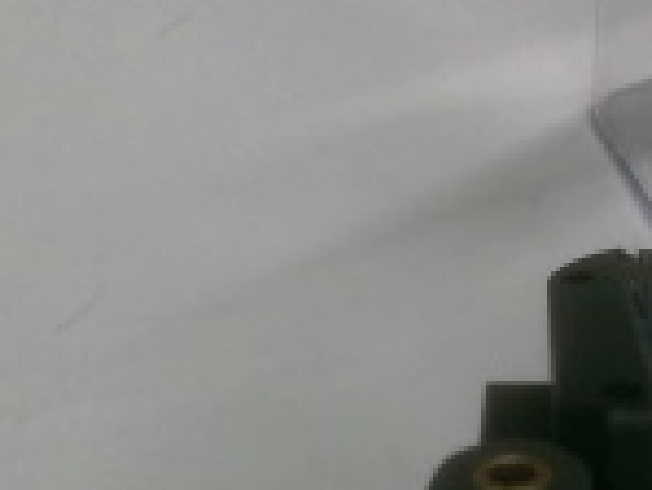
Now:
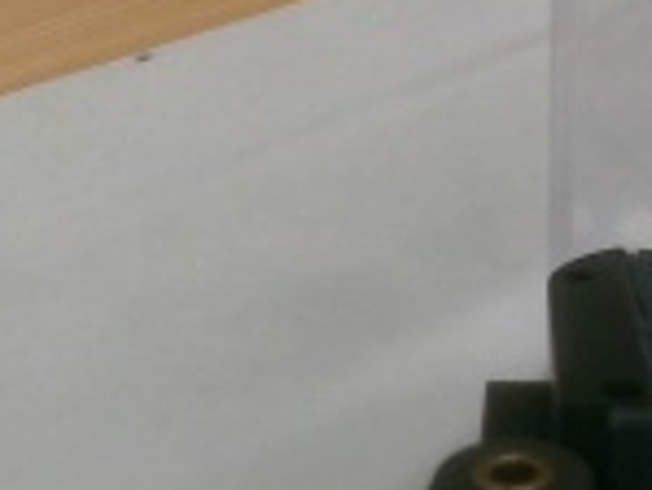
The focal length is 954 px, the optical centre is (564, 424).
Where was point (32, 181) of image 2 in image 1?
out of view
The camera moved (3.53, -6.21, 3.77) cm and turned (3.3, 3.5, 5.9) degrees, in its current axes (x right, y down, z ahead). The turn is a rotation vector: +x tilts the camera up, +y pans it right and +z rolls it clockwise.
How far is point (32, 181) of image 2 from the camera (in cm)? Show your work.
In image 1: out of view, so can't triangulate
Depth by eye ≈ 18.2 cm
